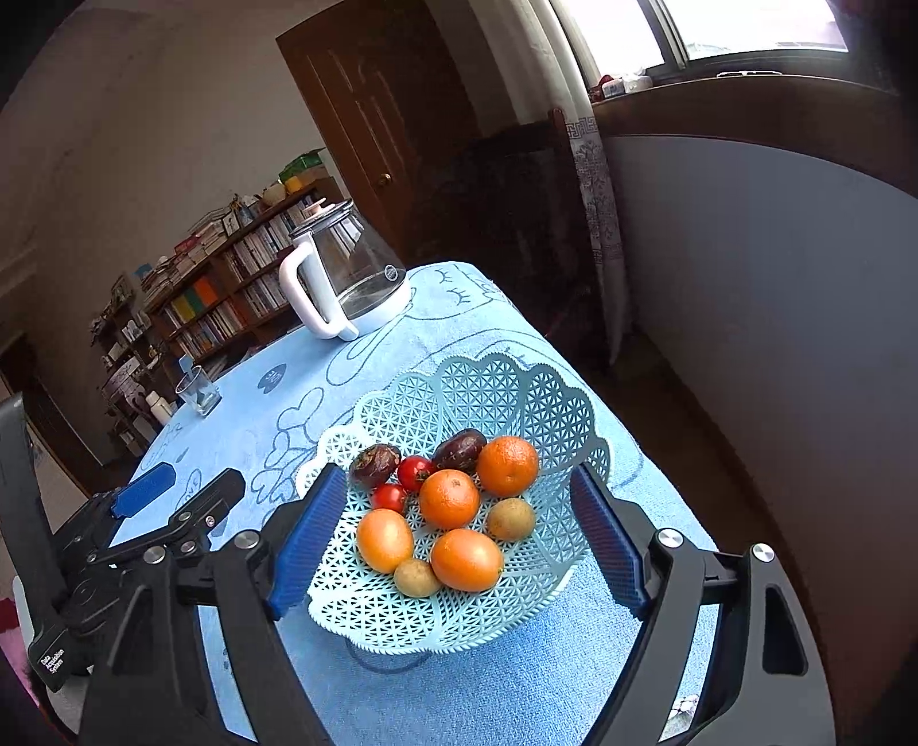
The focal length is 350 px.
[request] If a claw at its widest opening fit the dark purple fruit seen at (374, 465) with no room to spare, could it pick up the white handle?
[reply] No
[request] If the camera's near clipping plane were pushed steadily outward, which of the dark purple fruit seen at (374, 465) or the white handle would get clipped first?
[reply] The dark purple fruit
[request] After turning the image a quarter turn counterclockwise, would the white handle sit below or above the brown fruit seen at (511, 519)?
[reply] Below
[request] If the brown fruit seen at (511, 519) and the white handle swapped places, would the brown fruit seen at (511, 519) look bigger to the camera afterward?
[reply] No
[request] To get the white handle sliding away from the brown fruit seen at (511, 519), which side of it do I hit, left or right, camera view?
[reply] Right
